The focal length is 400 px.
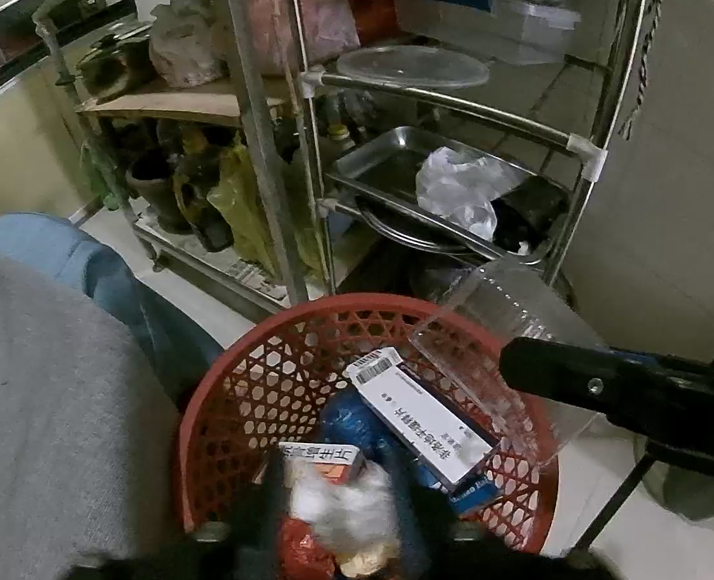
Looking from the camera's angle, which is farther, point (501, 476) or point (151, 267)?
point (151, 267)

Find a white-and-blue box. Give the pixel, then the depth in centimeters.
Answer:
(420, 416), 26.3 centimeters

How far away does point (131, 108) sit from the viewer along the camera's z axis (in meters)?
0.574

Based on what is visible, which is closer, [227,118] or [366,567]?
[366,567]

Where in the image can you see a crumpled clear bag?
(455,190)

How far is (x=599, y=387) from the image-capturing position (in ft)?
0.329

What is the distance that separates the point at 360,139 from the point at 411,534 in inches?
32.12

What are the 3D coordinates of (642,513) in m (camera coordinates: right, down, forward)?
(0.643, 0.448, 0.596)

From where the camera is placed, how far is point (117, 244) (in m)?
1.246

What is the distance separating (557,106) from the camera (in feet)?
1.223

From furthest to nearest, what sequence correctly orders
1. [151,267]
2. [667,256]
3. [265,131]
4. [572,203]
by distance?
[151,267] > [667,256] > [265,131] > [572,203]

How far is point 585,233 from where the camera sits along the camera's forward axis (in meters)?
0.743

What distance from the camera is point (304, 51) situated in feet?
1.257

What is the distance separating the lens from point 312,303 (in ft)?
0.973

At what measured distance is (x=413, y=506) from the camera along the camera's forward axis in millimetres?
88

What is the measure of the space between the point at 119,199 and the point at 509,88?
3.301 ft

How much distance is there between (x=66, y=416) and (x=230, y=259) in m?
0.683

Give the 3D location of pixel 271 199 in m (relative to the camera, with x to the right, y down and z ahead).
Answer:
(-0.114, -0.126, 0.525)

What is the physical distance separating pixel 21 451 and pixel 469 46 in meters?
0.661
